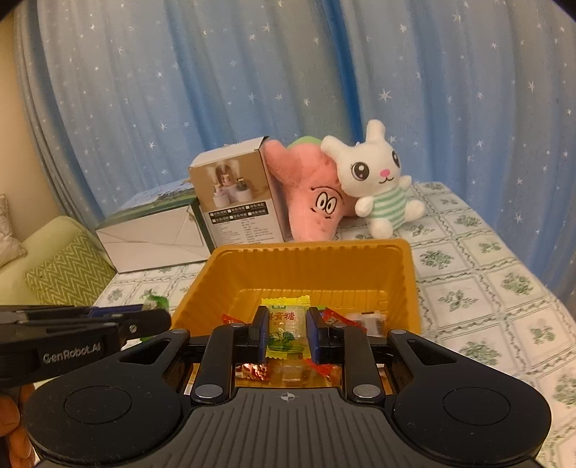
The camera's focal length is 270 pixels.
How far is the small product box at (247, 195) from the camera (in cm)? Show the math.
Physical size ≈ 14.1 cm
Endpoints: (201, 208), (277, 187)
Apparent size = √((277 − 201)² + (208 − 187)²) = 79 px
Depth = focal length × physical size ÷ apparent size = 270 × 14.1 ÷ 79 = 48.2 cm
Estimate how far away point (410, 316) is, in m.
0.22
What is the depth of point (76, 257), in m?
0.92
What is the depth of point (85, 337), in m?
0.09
